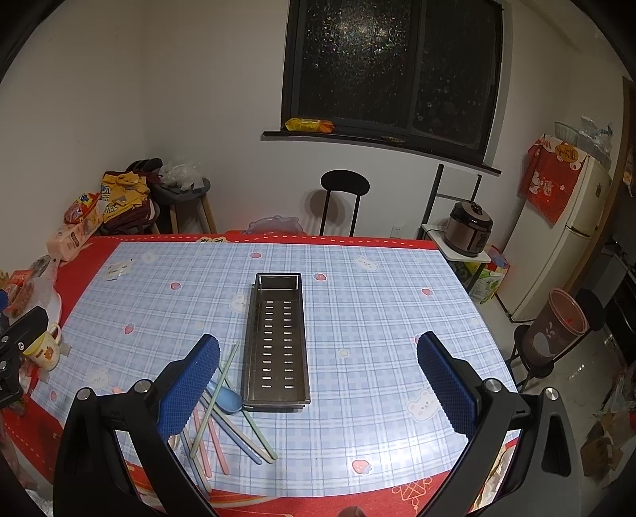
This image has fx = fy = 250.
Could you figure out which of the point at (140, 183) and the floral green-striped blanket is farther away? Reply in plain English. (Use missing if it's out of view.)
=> missing
